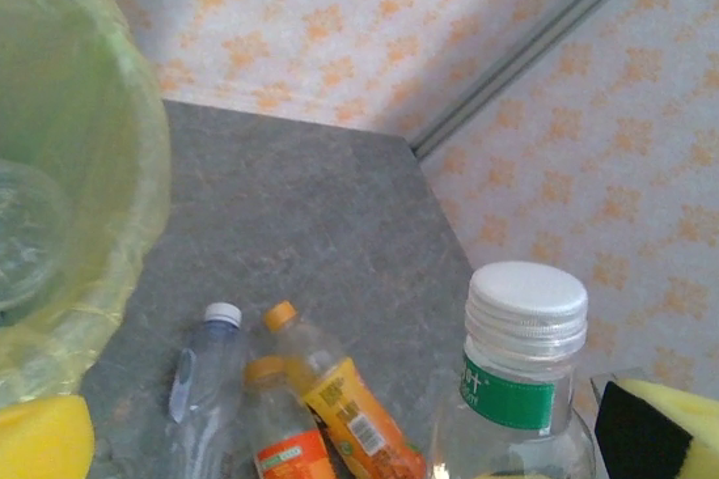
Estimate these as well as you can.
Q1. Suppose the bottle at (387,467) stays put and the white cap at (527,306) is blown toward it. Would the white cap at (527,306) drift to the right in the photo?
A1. No.

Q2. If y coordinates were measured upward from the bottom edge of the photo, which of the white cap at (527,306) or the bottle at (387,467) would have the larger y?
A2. The white cap.

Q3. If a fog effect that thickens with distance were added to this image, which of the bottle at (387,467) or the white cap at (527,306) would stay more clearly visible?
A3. The white cap.

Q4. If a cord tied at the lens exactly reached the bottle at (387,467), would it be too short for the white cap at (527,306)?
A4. No.

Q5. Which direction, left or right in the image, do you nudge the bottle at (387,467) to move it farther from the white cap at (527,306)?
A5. Left.

